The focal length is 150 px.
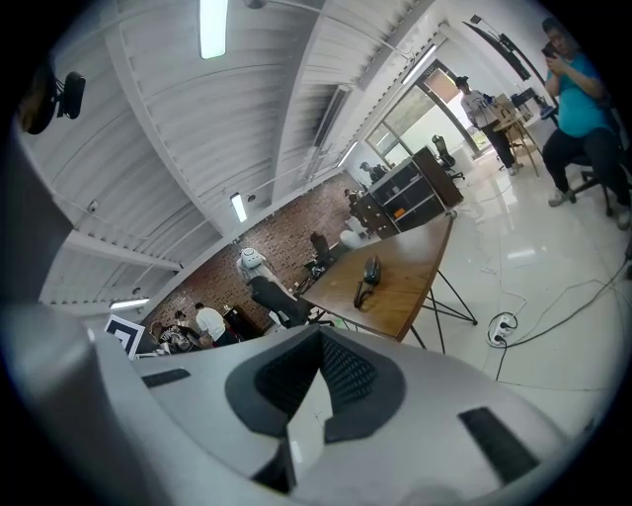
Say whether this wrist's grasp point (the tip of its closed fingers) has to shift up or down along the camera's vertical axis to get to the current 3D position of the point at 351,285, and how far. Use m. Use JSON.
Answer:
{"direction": "down", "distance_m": 0.117}

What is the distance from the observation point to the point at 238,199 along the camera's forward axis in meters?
2.240

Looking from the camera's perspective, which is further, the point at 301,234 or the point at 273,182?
the point at 301,234

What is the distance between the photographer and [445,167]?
2278mm

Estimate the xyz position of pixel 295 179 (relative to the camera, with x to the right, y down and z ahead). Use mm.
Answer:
(-658, -1940, 3867)

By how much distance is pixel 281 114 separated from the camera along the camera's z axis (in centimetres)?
160.4

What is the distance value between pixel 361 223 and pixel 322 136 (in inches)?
88.87

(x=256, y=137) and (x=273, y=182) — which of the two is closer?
(x=256, y=137)

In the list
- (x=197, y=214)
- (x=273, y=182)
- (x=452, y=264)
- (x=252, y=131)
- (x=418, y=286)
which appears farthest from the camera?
(x=273, y=182)

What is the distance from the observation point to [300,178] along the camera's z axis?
13.151ft

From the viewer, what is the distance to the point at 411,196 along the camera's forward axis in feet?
6.421

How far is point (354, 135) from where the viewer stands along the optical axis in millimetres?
3892

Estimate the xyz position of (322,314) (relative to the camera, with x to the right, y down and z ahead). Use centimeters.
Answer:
(3.7, 83.0, 179.8)

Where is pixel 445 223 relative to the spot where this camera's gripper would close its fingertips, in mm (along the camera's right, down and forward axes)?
(498, -153, 367)

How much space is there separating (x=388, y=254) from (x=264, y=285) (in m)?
1.256

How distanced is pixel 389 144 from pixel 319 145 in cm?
255.2

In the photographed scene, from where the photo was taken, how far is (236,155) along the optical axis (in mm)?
1851

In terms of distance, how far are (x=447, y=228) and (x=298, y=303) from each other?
147.6cm

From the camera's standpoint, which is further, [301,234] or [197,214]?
[301,234]

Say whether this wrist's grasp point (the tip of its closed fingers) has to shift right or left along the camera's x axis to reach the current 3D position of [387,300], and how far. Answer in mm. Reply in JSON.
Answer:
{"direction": "right", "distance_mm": 209}

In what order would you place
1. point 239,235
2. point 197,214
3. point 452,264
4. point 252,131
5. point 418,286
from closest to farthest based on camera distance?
point 418,286, point 452,264, point 252,131, point 197,214, point 239,235

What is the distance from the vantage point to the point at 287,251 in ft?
12.712

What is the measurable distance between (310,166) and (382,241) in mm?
3593

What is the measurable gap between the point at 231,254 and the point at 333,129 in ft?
11.710

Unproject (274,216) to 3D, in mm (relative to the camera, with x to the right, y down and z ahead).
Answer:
(-1253, -897, 3949)

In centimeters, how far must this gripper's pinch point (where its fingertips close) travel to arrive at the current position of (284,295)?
151.8

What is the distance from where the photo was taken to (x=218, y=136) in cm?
136.0
